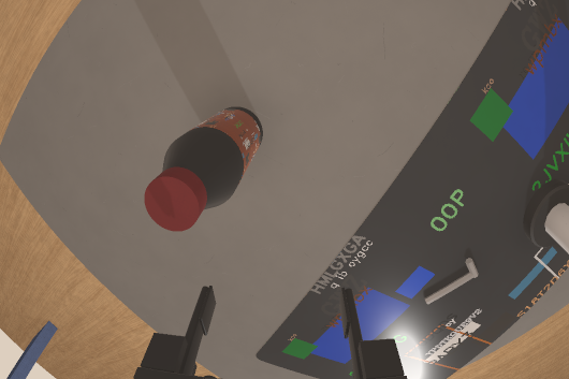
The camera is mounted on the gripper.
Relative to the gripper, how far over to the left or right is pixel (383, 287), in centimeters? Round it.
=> 11 right
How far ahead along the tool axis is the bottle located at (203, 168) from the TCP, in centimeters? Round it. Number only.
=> 4
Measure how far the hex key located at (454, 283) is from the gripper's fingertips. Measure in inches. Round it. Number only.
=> 12
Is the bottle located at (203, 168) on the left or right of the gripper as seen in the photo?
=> left
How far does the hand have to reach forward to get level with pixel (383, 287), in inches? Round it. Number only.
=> 6
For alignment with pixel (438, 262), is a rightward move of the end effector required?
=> yes
